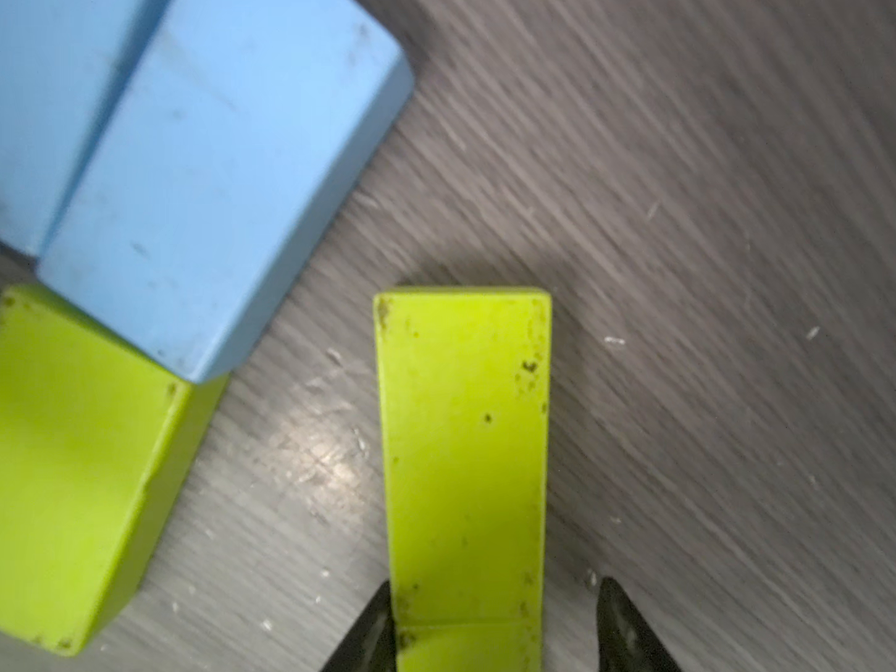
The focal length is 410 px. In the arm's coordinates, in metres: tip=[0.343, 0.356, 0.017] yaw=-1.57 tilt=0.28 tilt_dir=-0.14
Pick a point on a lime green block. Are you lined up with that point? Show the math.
Lime green block: at (460, 340)
Spot straight below the gripper: (513, 597)
Gap right in the image ~ -0.009 m
Gap up in the image ~ 0.057 m
Image right, in the arm's axes = (cos(yaw), sin(yaw)) = (cos(-1.57), sin(-1.57)) = (0.001, -1.000)
Image up, in the arm's axes = (-sin(yaw), cos(yaw)) = (1.000, 0.001)
Move = gap right * image right + gap up * image up = -0.009 * (0.001, -1.000) + 0.057 * (1.000, 0.001) = (0.057, 0.009) m
Target = tip + move = (0.343, 0.356) + (0.057, 0.009) = (0.400, 0.365) m
Length of the move = sqrt(0.057**2 + 0.009**2) = 0.058 m
Lined up (within 0.02 m)? 0.058 >= 0.02, so no
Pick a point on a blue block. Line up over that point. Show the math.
Blue block: at (271, 83)
Spot straight below the gripper: (513, 597)
Gap right in the image ~ -0.037 m
Gap up in the image ~ 0.093 m
Image right, in the arm's axes = (cos(yaw), sin(yaw)) = (cos(-1.57), sin(-1.57)) = (0.001, -1.000)
Image up, in the arm's axes = (-sin(yaw), cos(yaw)) = (1.000, 0.001)
Move = gap right * image right + gap up * image up = -0.037 * (0.001, -1.000) + 0.093 * (1.000, 0.001) = (0.093, 0.037) m
Target = tip + move = (0.343, 0.356) + (0.093, 0.037) = (0.436, 0.393) m
Length of the move = sqrt(0.093**2 + 0.037**2) = 0.100 m
Lined up before moving (within 0.02 m)? 0.100 >= 0.02, so no
